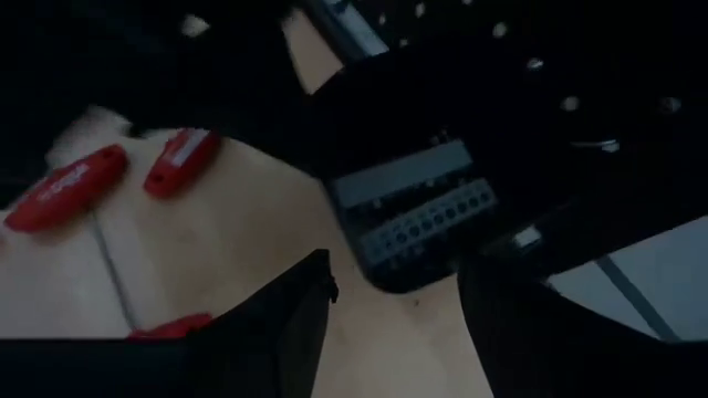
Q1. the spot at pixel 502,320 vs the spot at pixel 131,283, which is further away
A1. the spot at pixel 131,283

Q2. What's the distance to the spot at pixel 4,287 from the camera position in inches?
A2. 8.0 in

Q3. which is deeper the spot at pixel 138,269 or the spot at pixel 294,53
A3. the spot at pixel 294,53

